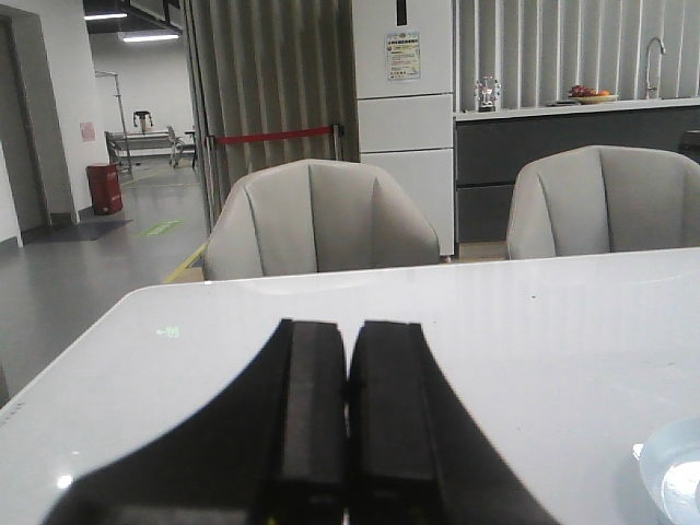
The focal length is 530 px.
Input: Depth reading at the spot at pixel (301,326)?
Output: Around 0.113 m
Input: What is the depth separation between the spot at pixel (586,405) and the spot at pixel (605,288), the farther of the two?
Output: Around 0.291 m
Input: Let me know whether the spot at pixel (271,198) is farther from the camera than 2 m. (Y/N)
Output: N
Input: Is the spot at pixel (127,386) less than 0.8 m from the camera? (Y/N)
Output: Y
Input: How far back from the lens is the spot at pixel (578,371)?
Output: Around 0.553 m
Input: Along the viewing direction, how far away is the spot at pixel (43,396)?
Output: Around 0.576 m
Input: Next, the distance between the spot at pixel (586,405) and the spot at pixel (271,198).
Output: Around 0.846 m
